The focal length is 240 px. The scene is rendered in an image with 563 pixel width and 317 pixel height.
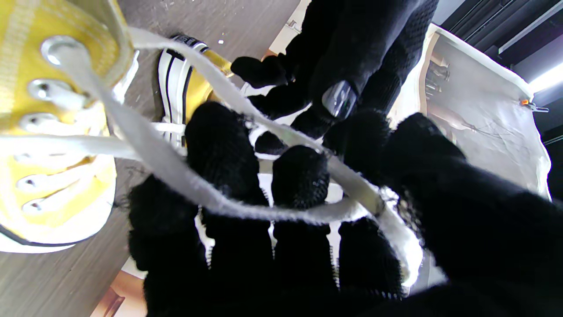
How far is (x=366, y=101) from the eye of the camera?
14.7 centimetres

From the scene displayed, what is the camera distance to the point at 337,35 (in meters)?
0.115

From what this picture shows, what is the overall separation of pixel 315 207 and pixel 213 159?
41mm

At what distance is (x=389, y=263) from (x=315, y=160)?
54 mm

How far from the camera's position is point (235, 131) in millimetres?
79

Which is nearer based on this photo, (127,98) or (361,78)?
(361,78)

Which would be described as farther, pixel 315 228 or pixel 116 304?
pixel 116 304

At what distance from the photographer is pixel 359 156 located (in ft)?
0.292

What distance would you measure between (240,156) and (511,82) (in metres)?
1.353

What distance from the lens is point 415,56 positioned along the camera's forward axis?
0.137m

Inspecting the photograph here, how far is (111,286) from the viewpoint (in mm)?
390

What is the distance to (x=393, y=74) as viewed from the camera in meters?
0.140

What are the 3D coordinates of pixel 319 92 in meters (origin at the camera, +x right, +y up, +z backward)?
(0.019, 0.032, -0.111)

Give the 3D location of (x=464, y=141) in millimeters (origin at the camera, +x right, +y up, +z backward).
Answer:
(610, 68, -786)

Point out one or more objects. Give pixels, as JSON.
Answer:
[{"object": "lace", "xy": [246, 206]}]

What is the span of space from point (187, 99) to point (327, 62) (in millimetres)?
180

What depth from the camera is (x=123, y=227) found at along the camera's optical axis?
0.340 m

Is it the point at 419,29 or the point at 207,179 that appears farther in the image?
the point at 419,29
